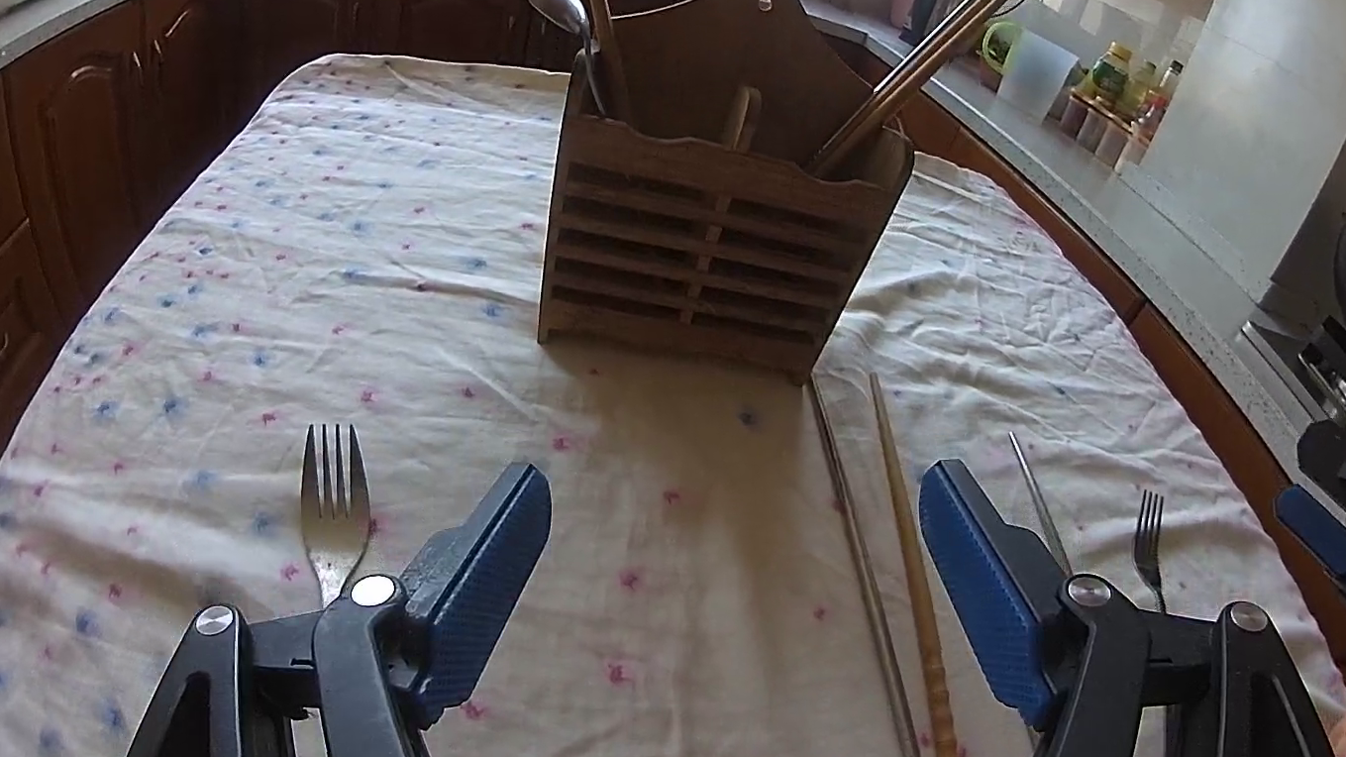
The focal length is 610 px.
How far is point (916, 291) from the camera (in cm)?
43.2
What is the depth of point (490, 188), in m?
0.38
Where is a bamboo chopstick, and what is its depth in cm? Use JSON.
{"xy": [943, 729], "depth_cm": 17.8}
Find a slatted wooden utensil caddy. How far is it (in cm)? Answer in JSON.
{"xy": [689, 246], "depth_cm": 26.2}
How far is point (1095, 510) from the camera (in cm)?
29.9
